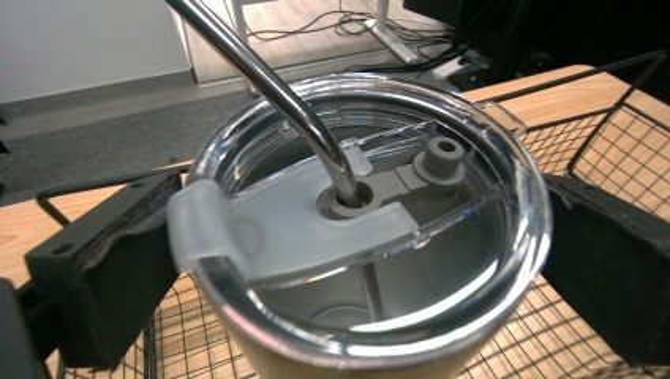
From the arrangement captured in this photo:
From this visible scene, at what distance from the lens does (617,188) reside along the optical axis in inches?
11.86

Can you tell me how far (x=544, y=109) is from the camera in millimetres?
382

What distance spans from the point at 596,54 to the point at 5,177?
1.963 m

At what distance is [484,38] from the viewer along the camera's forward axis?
1.439 m

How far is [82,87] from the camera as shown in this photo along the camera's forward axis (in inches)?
56.38

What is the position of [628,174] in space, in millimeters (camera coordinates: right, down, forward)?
(268, -14, 312)

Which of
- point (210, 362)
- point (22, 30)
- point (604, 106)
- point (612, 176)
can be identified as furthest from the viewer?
point (22, 30)

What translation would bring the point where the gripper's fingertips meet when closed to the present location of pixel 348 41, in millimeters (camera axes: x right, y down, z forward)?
(67, -797, 1744)

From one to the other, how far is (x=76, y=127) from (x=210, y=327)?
1.489 m

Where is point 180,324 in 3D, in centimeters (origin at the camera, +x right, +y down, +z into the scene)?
(-10.1, 8.8, 22.4)

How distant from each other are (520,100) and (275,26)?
1.881 m

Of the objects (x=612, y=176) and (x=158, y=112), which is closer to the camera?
(x=612, y=176)

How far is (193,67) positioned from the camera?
61.27 inches

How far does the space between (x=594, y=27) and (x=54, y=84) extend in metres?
1.957

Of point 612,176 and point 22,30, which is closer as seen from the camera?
point 612,176

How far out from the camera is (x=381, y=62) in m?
1.707

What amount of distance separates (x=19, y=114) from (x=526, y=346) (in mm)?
1870

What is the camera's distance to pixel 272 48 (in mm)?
1799

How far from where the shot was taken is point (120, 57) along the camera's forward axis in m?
1.399

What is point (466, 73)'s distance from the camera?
145.0 centimetres

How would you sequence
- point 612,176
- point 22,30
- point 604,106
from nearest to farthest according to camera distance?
point 612,176, point 604,106, point 22,30

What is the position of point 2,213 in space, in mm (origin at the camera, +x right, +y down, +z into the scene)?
(-278, 20, 285)

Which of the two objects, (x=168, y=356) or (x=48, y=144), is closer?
(x=168, y=356)

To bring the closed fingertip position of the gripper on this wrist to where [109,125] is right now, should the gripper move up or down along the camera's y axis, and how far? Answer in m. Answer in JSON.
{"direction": "up", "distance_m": 0.248}

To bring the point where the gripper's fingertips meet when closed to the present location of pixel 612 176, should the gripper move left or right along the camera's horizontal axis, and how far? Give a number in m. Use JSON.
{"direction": "right", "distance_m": 0.249}

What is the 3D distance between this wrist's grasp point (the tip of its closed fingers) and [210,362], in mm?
168

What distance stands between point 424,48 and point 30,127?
1.763 m
